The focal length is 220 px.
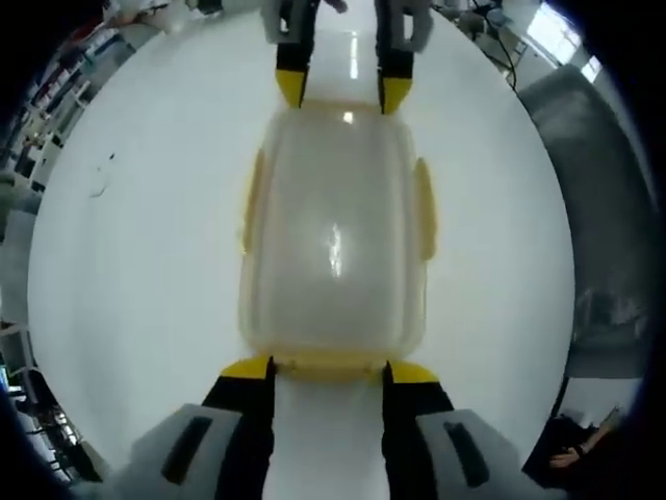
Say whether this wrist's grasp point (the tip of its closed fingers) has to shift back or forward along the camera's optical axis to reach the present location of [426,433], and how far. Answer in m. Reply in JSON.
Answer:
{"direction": "back", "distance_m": 0.079}

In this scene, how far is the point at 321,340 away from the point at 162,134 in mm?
252

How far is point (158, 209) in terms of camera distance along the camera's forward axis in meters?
0.140

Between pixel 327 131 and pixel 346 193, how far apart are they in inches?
2.23

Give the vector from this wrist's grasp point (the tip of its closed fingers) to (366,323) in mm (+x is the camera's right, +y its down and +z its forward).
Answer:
(25, -12, 1)

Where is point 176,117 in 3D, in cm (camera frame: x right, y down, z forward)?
(-16.9, -15.6, 16.0)

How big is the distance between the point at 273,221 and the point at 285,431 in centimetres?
14.4

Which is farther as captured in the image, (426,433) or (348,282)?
(348,282)

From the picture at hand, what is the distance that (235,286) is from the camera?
0.130 metres

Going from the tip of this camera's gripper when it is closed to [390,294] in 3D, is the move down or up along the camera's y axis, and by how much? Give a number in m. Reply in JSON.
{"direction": "up", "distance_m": 0.029}

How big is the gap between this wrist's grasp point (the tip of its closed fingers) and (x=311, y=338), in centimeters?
0.9

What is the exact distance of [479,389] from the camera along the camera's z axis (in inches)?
4.58

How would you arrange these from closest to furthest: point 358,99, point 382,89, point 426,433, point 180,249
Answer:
1. point 426,433
2. point 382,89
3. point 180,249
4. point 358,99

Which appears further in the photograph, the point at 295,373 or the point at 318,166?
the point at 318,166

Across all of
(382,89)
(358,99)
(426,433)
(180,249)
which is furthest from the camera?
(358,99)

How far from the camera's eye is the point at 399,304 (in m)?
0.128

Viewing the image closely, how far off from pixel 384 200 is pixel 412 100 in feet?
0.402

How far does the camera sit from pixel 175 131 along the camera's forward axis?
15.5cm

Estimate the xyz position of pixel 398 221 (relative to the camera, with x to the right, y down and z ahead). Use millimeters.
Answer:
(45, -24, 137)

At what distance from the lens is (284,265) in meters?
0.132

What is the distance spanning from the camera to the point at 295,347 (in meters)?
0.123

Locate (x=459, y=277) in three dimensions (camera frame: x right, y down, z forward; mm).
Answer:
(89, 13, 131)

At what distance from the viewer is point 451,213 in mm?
139

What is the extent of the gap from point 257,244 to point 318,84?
0.163m

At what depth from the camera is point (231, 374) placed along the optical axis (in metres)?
0.081

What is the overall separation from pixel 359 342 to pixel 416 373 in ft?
0.148
